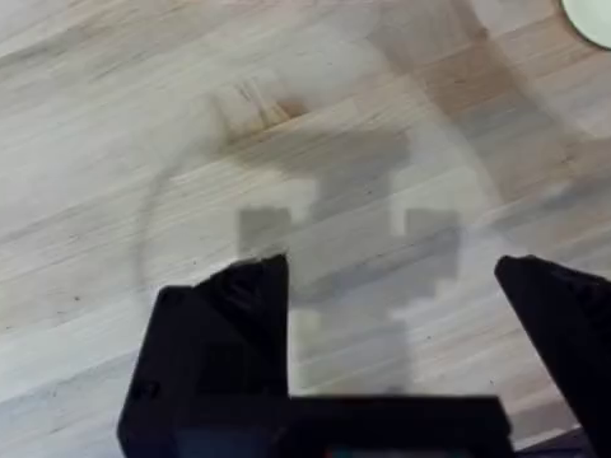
Query: Tell me the distance from the camera to the spot at pixel (406, 377). Tell me briefly.
Result: I'd say 17 inches.
Query: Depth of the spot at pixel (139, 122) from the viewer? Tell me briefly.
Result: I'd estimate 15 inches.
Query: Is the spot at pixel (262, 145) less than 9 inches away from where the picture was taken?
Result: No
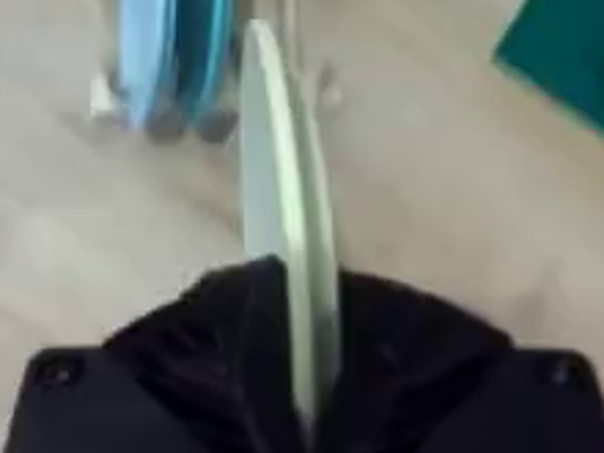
Query: Tell me the distance from the camera to the spot at pixel (26, 89). Tell me briefly.
Result: I'd say 20 inches.
Query: Depth of the spot at pixel (108, 86) from the viewer? Tell me briefly.
Result: I'd estimate 19 inches.
Query: Is the spot at pixel (26, 201) less than 40 inches away from where the picture was taken?
Result: Yes
